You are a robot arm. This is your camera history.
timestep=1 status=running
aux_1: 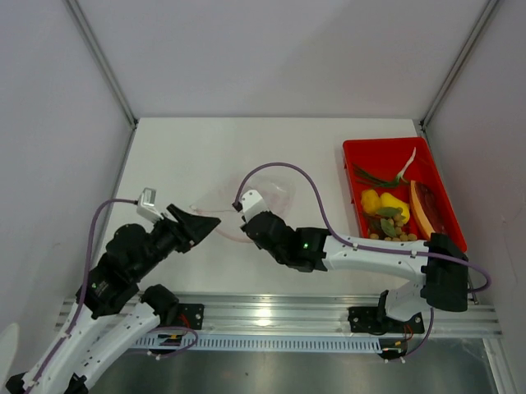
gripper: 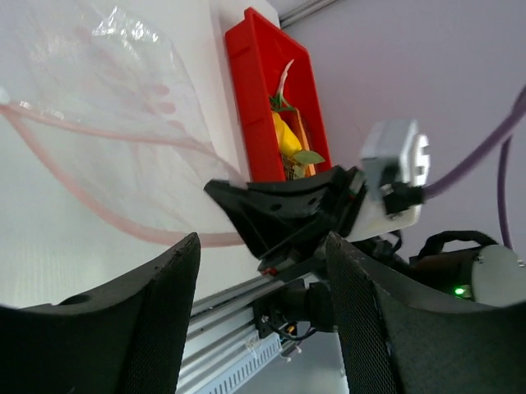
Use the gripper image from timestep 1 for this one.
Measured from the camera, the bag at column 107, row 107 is 0.391m away.
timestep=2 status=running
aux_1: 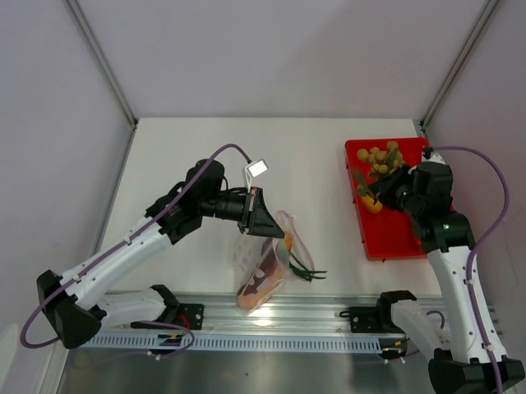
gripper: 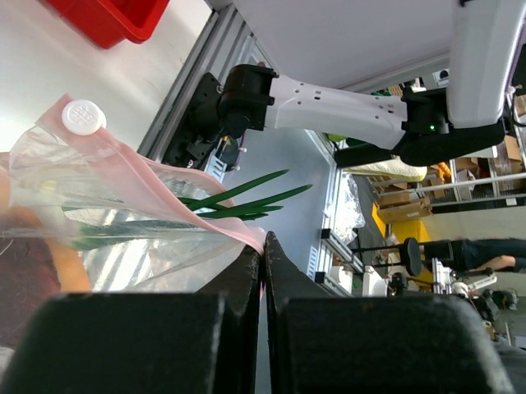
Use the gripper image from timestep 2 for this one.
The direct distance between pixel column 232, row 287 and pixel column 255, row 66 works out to 0.415m.
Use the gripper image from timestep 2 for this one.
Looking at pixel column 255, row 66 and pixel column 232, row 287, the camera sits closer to pixel column 232, row 287.
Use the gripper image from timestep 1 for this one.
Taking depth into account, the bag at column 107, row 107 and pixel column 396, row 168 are 0.357m apart.
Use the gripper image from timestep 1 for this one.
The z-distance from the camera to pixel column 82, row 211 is 0.344m.
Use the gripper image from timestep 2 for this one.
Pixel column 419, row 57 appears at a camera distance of 0.689m.
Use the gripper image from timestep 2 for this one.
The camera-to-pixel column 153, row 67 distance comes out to 0.484m.
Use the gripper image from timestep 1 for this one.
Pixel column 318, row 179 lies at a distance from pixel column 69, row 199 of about 0.263m.
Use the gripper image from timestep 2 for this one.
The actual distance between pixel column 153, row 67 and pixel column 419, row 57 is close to 0.553m.
